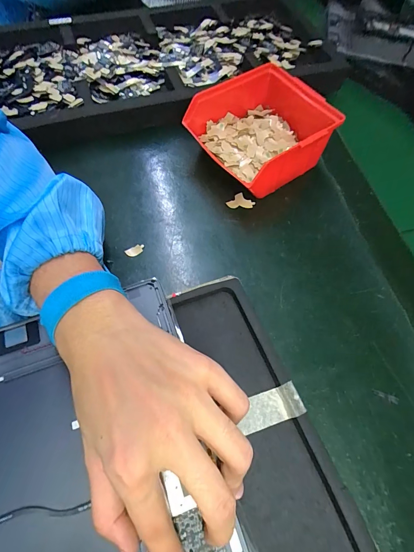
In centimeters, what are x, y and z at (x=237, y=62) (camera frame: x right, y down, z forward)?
(4.4, -30.6, 41.9)

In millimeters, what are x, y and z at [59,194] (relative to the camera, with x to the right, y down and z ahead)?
(-111, -62, 221)

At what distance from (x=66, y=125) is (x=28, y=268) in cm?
22.9

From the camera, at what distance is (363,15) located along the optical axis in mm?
488

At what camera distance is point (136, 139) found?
359 millimetres

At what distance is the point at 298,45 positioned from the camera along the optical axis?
1.363ft

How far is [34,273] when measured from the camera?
209 millimetres

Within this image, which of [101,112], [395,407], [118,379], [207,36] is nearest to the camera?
[118,379]

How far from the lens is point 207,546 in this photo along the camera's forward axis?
0.18 metres

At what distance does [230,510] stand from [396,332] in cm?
22.0

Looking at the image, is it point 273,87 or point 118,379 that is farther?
point 273,87

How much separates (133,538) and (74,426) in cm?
8.0

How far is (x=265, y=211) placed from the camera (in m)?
0.33

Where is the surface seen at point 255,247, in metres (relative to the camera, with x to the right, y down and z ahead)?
(0.052, -0.030, 0.311)

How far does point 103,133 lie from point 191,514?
1.259 ft

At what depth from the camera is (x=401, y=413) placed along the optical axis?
248 millimetres

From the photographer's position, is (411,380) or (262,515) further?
(411,380)

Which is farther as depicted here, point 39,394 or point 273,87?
point 273,87

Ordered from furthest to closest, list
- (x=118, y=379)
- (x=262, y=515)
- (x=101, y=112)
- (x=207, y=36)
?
1. (x=207, y=36)
2. (x=101, y=112)
3. (x=262, y=515)
4. (x=118, y=379)

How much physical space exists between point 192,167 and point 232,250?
4.54 inches

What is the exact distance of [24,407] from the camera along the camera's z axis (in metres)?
0.22

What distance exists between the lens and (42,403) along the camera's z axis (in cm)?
22.0

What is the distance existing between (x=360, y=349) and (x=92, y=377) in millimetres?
231
